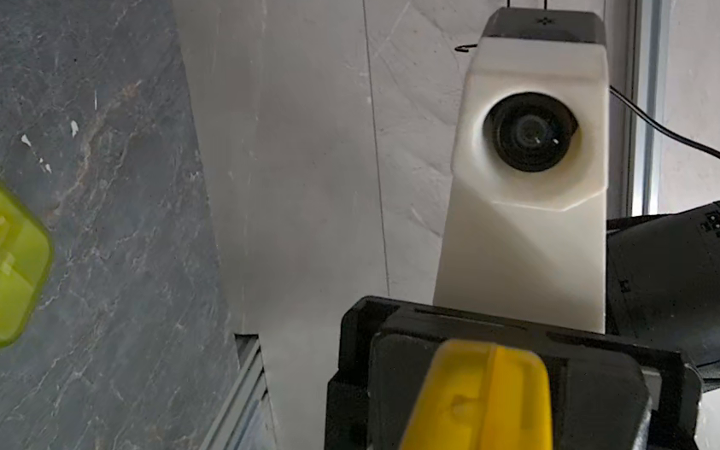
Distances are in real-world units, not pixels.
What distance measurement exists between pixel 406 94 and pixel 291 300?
289mm

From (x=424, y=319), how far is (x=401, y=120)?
52.2 centimetres

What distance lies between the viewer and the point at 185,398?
58.0 centimetres

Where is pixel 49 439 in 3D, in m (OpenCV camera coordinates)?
(-0.195, 0.127, 0.399)

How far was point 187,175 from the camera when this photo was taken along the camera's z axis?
23.31 inches

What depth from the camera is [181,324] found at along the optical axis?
57.3 centimetres

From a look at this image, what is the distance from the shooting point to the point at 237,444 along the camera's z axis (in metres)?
0.686

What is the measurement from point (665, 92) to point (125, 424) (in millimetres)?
586

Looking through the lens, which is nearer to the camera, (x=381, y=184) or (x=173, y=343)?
(x=173, y=343)

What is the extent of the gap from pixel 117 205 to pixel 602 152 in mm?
425

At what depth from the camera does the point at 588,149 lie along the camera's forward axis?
0.417ft

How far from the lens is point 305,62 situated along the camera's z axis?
2.083 ft

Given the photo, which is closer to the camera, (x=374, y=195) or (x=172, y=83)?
(x=172, y=83)

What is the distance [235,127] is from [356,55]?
163mm

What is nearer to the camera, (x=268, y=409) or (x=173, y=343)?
(x=173, y=343)

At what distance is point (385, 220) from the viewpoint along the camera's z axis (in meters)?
0.687

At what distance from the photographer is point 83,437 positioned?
43.2 centimetres

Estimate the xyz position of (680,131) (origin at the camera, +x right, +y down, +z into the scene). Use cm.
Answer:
(34.9, -9.5, 58.4)

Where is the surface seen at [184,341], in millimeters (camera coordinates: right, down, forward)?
(-164, 102, 577)

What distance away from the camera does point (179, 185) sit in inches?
22.72

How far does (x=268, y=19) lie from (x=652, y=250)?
0.517m

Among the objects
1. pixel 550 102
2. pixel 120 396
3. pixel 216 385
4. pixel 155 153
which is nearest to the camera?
pixel 550 102

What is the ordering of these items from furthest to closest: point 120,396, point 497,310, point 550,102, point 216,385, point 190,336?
point 216,385
point 190,336
point 120,396
point 497,310
point 550,102
